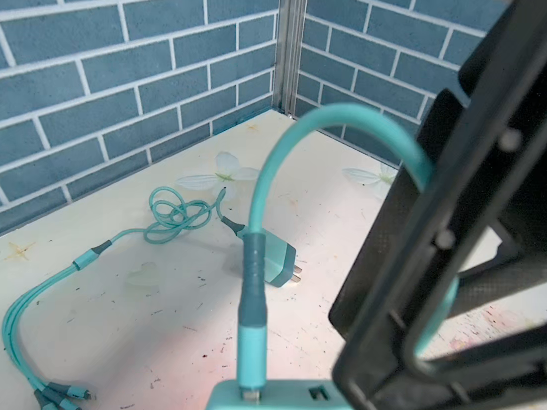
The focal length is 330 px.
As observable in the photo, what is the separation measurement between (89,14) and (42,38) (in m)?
0.055

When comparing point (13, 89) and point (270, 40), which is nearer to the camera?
point (13, 89)

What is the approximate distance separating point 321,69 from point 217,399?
64.5 cm

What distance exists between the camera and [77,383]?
257 mm

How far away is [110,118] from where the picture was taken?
0.459 m

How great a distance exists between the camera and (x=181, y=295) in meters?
0.329

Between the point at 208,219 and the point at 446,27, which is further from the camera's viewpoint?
the point at 446,27

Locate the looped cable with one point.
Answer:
[332,117]

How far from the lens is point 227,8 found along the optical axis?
21.17 inches

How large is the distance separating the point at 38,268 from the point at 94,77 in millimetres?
214

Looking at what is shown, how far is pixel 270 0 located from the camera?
23.66 inches

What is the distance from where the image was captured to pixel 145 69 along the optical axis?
1.548ft

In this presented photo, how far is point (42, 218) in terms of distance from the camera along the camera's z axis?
39.9cm

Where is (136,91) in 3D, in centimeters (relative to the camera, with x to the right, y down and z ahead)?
(-17.8, -13.2, 47.3)

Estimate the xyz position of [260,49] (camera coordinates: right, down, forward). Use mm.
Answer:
(-21, -239, 630)

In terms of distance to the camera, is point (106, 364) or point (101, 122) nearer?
point (106, 364)

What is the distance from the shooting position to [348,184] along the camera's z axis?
1.649 ft

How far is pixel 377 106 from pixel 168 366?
513 mm
